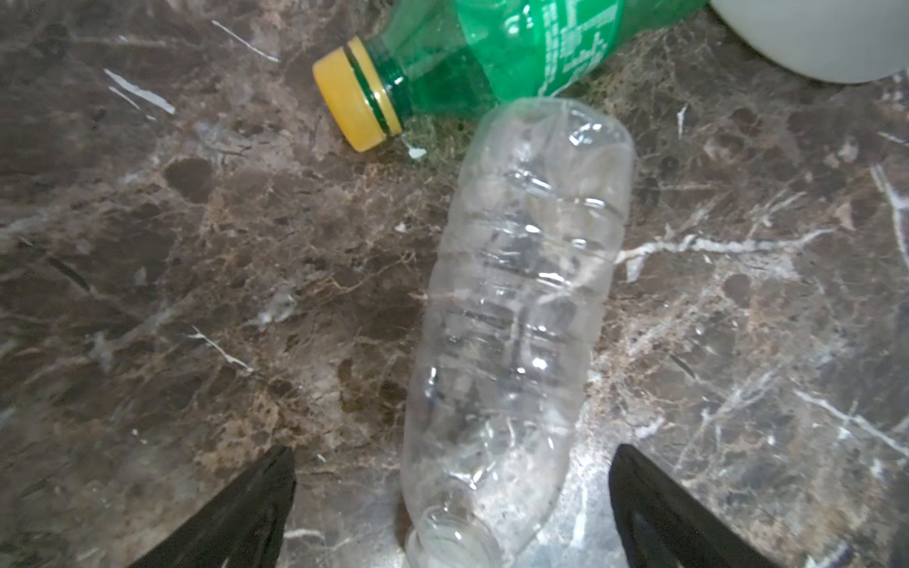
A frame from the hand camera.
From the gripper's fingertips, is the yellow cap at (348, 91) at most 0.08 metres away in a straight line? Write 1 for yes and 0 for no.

0

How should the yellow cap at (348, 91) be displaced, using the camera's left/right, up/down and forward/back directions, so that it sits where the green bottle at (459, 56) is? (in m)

0.036 to the right; 0.010 up; 0.002 back

